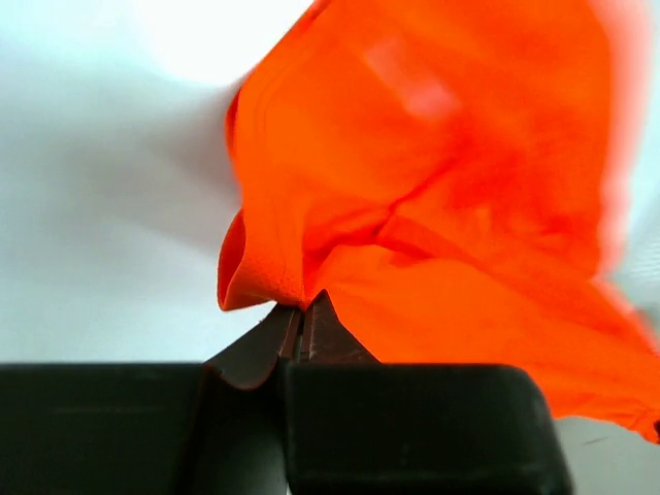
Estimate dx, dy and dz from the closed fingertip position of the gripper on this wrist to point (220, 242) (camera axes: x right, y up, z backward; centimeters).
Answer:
(-7.2, 2.3, -15.9)

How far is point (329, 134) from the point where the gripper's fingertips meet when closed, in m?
0.172

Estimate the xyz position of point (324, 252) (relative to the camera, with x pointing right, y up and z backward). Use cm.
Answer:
(0.2, -0.1, -31.5)

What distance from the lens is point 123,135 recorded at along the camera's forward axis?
0.246 metres

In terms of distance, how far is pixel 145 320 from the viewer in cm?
31.7

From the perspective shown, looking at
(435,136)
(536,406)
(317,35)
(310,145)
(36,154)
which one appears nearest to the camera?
(536,406)

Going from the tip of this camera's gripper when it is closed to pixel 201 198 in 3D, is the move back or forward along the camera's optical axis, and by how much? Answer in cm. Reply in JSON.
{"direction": "forward", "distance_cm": 13.6}

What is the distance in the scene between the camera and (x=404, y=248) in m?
0.340

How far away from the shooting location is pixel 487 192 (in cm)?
35.1

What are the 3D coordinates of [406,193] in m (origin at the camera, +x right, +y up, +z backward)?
(0.069, 0.047, -0.330)

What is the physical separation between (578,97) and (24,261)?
434 millimetres

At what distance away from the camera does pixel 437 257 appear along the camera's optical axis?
0.350 meters

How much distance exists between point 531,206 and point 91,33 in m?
0.358

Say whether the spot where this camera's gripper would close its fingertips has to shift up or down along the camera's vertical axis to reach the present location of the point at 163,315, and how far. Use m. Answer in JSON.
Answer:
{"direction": "down", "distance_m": 0.034}

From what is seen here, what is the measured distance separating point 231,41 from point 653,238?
635 millimetres

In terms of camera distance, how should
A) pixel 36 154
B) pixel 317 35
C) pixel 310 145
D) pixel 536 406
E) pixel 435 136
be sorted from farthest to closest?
pixel 435 136, pixel 310 145, pixel 317 35, pixel 36 154, pixel 536 406

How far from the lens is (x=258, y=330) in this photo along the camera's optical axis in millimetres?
100

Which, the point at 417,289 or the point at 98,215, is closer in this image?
the point at 98,215

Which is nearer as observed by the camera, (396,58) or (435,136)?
(396,58)

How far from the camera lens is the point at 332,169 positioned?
29.8cm

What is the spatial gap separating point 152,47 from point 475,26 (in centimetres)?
21.6

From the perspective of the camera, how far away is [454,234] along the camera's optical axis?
349 mm

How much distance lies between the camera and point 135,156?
0.835 feet

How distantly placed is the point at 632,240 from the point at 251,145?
563mm

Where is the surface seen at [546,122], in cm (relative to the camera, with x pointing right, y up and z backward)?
(18.5, 10.7, -33.2)

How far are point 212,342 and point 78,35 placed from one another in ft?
0.801
